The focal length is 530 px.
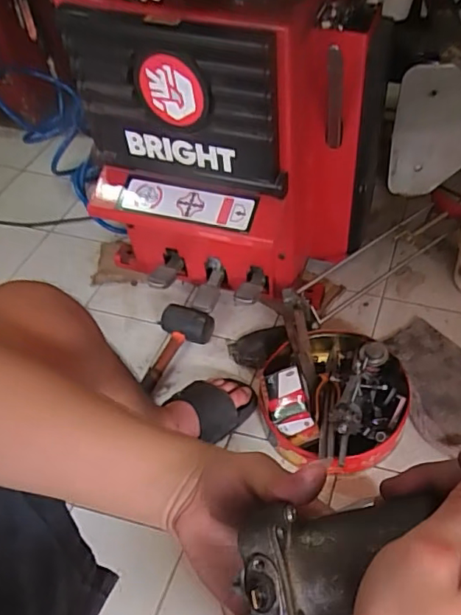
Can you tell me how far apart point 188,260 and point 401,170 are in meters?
0.453

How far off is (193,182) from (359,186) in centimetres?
30.0

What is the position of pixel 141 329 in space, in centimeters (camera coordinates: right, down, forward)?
(-17.1, 5.3, 111.2)

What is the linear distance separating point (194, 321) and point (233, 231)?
0.635ft

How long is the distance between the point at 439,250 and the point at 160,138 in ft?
2.063

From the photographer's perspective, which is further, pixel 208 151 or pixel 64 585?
pixel 208 151

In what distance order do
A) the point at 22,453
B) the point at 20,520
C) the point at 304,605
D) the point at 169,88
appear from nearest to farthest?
the point at 304,605 → the point at 22,453 → the point at 20,520 → the point at 169,88

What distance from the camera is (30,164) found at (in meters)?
1.488

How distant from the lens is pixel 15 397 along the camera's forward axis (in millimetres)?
339

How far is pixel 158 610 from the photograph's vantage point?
2.364 ft

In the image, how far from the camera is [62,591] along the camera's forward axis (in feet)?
1.439

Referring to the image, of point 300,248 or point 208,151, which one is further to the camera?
point 300,248

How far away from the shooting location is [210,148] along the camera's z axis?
0.891m

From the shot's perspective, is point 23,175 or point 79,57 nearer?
point 79,57

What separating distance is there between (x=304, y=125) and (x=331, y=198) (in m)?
0.151

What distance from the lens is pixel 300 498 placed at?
24.0cm

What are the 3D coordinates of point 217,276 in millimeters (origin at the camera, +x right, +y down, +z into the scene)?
(-18, -55, 1119)

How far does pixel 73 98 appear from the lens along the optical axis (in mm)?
1387

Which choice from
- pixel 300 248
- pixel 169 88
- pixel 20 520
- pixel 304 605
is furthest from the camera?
pixel 300 248

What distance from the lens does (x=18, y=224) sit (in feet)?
4.490

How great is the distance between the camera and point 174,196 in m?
0.982

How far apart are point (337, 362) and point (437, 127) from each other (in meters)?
0.449

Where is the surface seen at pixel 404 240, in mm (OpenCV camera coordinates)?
(371, -135, 1095)
